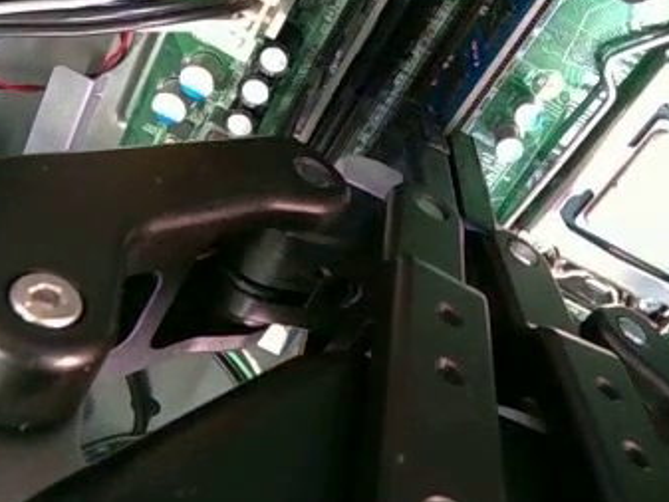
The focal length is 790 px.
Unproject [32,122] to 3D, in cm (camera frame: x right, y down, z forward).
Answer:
(-7.8, -3.4, 20.6)

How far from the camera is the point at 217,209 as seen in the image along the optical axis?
10.0cm

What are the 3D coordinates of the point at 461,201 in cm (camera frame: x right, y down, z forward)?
(2.3, -0.9, 13.9)

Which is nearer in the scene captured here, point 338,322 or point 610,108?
point 338,322

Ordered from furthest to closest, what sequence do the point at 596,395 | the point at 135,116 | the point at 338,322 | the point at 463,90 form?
the point at 135,116 → the point at 463,90 → the point at 338,322 → the point at 596,395

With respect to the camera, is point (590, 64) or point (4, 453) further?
point (590, 64)

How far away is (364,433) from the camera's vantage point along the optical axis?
77 millimetres

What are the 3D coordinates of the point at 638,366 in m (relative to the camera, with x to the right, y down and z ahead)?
(0.045, 0.017, 0.115)

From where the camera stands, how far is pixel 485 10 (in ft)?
0.51

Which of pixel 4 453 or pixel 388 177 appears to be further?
pixel 388 177

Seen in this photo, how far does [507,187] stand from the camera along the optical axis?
0.613ft

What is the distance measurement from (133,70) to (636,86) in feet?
0.38

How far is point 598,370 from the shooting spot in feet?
0.32

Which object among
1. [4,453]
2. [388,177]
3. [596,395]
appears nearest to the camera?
[4,453]

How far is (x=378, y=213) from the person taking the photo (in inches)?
4.97

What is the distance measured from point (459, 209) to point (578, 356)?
0.148ft

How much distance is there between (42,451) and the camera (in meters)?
0.07

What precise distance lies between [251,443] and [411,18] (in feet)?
0.36

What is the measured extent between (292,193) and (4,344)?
0.05 metres

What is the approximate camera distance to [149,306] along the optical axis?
0.10 metres

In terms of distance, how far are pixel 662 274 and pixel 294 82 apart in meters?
0.10

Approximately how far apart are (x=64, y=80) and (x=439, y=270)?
0.415ft

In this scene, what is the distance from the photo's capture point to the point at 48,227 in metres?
0.08
